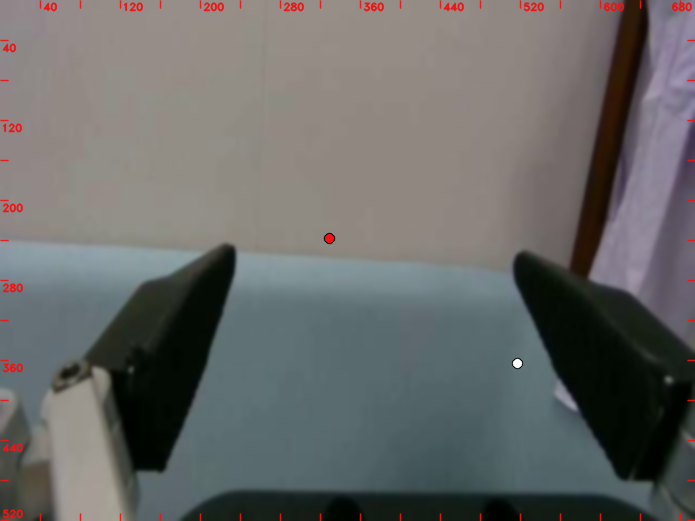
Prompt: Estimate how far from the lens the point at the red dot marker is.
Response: The point at the red dot marker sits about 75.8 centimeters away.

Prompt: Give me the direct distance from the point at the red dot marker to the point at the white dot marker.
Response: Somewhere around 45.8 centimeters.

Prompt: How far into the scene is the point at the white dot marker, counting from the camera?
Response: It's 77.2 centimeters away.

